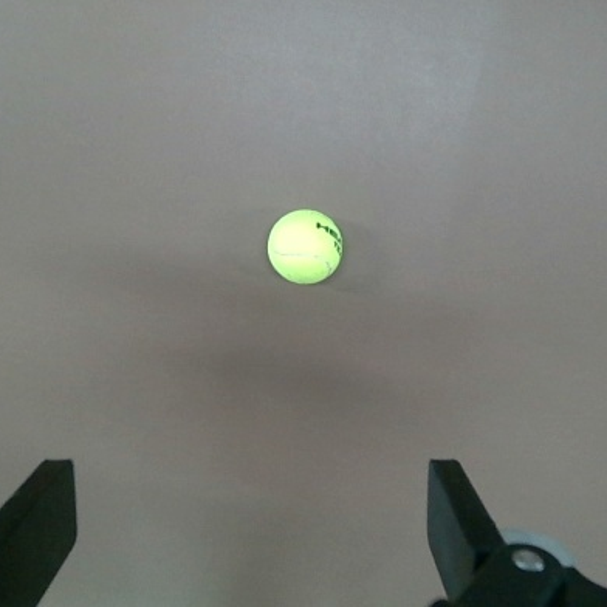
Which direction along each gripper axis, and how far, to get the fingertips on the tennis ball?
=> Right by 0.022 meters, up by 0.037 meters and forward by 0.350 meters
